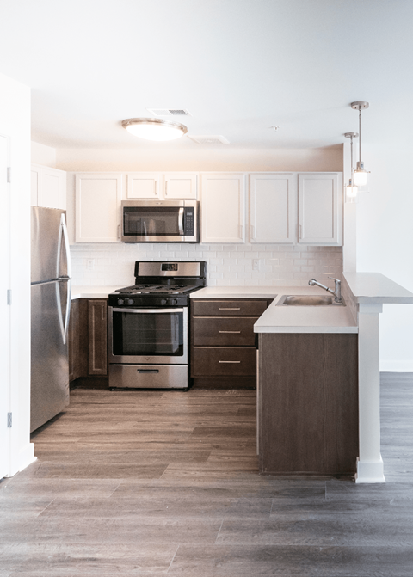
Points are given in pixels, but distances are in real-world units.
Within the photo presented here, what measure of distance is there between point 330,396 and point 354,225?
272 cm

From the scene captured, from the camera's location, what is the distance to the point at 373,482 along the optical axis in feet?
9.70

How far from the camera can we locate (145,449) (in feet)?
11.6

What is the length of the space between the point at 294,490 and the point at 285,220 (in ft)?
10.2

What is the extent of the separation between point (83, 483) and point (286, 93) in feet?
8.86

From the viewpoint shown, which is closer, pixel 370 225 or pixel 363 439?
pixel 363 439

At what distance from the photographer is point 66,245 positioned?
13.7 feet

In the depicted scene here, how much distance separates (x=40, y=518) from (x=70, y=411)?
6.22 feet

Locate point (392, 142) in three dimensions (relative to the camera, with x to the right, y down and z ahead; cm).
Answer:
(180, -141, 526)

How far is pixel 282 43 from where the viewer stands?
8.84 ft

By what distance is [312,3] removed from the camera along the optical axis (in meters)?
2.26

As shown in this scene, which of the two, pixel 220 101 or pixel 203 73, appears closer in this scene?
pixel 203 73

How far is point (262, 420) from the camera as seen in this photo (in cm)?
310

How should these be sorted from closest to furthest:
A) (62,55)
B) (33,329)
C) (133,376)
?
(62,55), (33,329), (133,376)

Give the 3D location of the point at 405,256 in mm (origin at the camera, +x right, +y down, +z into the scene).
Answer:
(2085, -333, 5699)

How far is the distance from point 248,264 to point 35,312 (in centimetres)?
266

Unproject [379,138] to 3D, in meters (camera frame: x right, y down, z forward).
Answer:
(1.60, -1.40, 5.06)

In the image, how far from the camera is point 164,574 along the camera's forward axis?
6.88 ft

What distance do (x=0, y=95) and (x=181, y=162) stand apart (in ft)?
9.52

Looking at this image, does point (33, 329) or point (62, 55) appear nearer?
point (62, 55)

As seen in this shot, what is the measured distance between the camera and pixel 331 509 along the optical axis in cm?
265

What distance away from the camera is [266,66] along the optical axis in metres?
3.04

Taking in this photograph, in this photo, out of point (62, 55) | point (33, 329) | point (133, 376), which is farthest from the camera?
point (133, 376)
